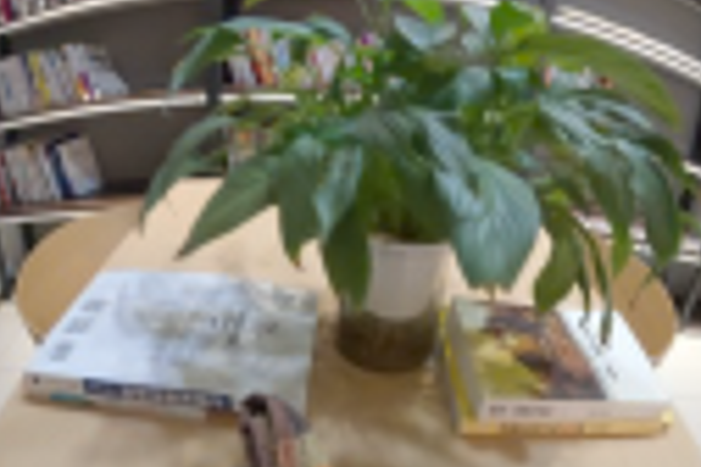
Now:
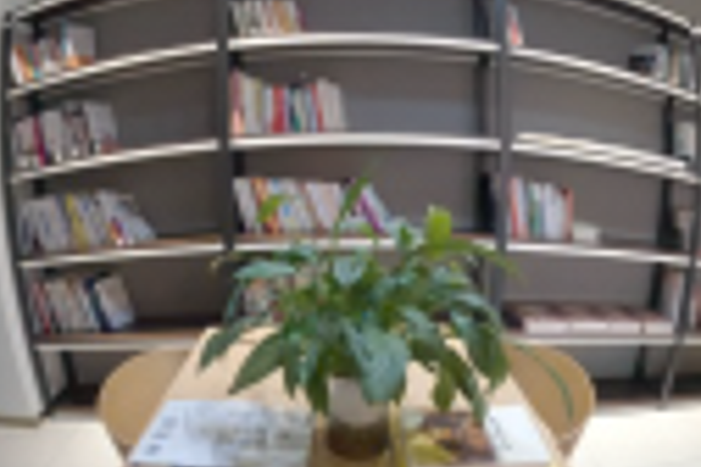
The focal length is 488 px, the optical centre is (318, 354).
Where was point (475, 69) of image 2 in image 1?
out of view
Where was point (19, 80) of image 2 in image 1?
out of view
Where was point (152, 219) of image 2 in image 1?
[126, 73]
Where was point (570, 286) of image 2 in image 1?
hidden
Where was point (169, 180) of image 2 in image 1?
[149, 29]
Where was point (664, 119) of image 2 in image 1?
out of view
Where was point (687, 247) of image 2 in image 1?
out of view
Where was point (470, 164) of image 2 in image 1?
hidden
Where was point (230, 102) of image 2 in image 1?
out of view
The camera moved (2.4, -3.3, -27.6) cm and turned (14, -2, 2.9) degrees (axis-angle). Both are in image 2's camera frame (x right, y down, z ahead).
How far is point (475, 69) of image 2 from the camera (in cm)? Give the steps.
Match in image 1: out of view, so can't triangulate
Estimated depth ≈ 176.0 cm
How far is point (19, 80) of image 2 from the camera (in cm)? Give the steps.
Match in image 1: out of view, so can't triangulate
Estimated depth ≈ 160.5 cm
